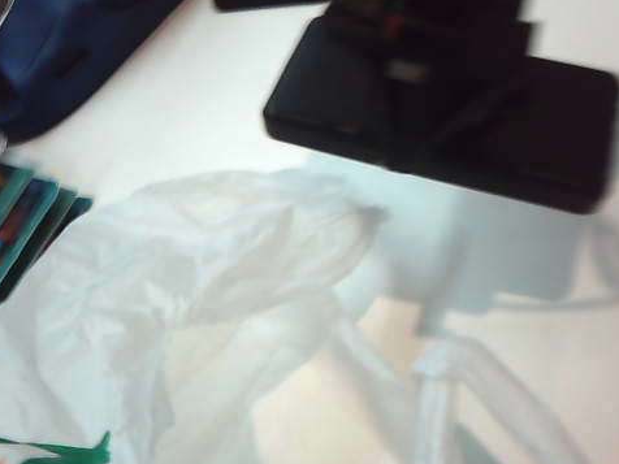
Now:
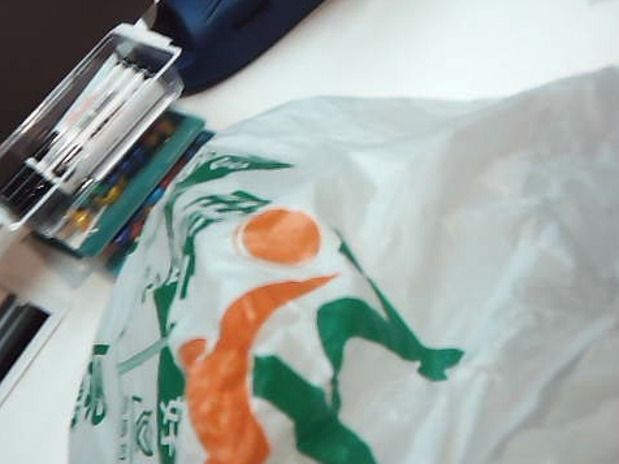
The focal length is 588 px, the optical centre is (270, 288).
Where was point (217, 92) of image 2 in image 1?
[51, 137]
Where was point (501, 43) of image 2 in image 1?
hidden
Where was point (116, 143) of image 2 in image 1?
out of view
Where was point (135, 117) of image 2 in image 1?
out of view
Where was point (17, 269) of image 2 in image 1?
out of view
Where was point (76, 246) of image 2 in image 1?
out of view
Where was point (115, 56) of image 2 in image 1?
out of view
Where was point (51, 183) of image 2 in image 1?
out of view
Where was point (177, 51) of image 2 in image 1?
out of view
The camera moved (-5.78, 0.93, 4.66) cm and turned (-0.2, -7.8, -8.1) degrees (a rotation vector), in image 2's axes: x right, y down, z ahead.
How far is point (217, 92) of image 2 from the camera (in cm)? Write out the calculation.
Match in image 1: (51, 137)
Lens distortion: small
Without the rotation = (51, 137) rotated by (0.2, 7.8, 8.1) degrees = (160, 118)
Parallax in x = 160 - 217 = -57 px
Pixels from centre = 160 - 270 = -110 px
Depth = (focal length × move right - pixels from centre × move ahead) / parallax = (588 × (-5.78) - (-110) × 4.66) / (-57) = (-3398.64 - (-512.6)) / (-57) = -2886.04 / (-57) = 50.6 cm
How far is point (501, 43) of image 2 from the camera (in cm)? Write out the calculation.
Match in image 1: hidden, so can't triangulate
Depth ≈ 40.0 cm
